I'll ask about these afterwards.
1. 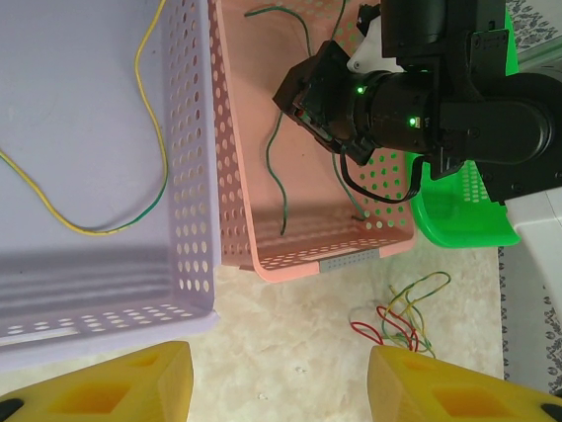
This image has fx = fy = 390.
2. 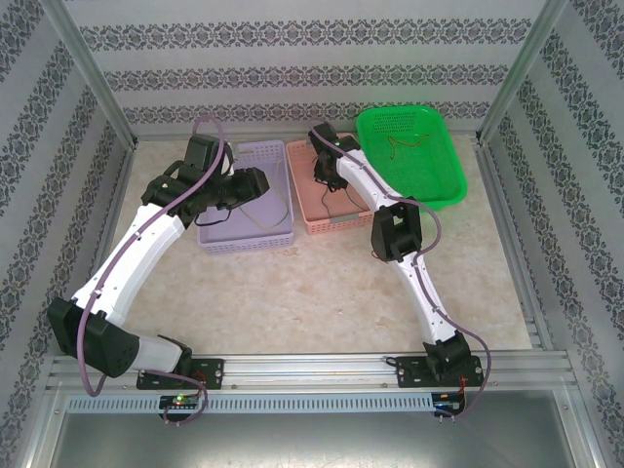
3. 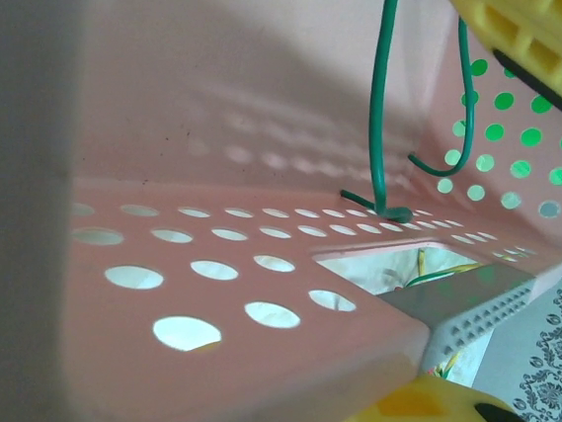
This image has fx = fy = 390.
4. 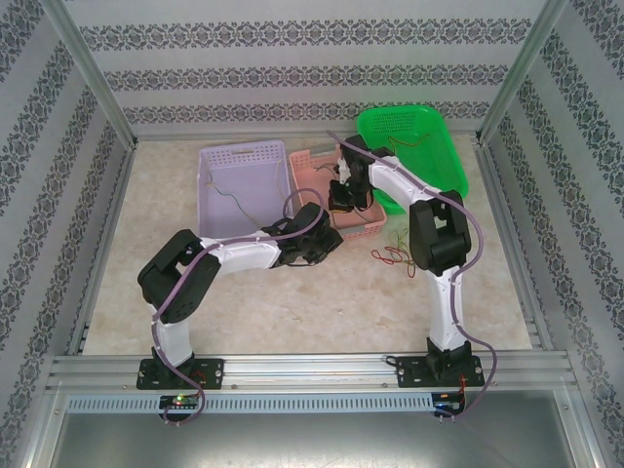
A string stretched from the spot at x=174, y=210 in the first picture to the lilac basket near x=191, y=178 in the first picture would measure 4.0 cm.
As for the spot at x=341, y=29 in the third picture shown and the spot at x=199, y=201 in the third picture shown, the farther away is the spot at x=341, y=29 in the third picture shown.
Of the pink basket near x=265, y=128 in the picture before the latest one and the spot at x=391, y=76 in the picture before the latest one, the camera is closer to the pink basket near x=265, y=128 in the picture before the latest one.
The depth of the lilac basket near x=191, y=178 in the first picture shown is 31.3 cm.
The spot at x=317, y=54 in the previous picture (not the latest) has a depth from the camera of 13.8 cm.
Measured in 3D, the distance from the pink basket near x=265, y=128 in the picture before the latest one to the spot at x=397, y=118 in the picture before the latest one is 8.8 cm.
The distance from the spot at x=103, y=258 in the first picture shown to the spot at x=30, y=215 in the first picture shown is 6.2 cm.
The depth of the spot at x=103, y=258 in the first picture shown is 31.4 cm.
